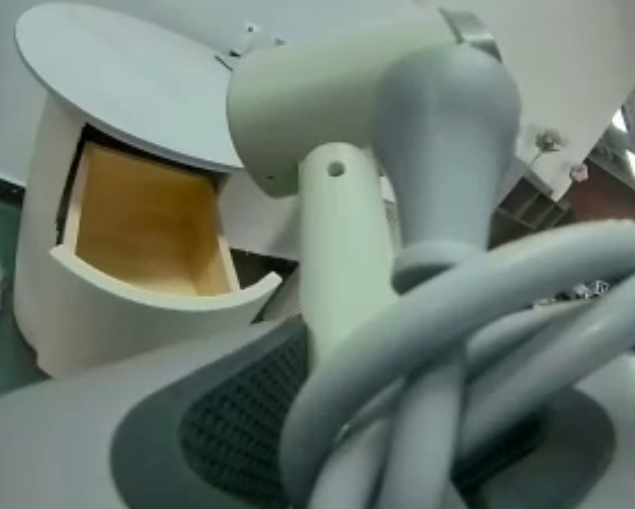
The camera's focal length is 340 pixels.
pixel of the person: Not in this picture
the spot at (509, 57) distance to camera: 108.1 cm
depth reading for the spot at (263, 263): 145.9 cm
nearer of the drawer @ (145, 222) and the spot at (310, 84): The spot at (310, 84)
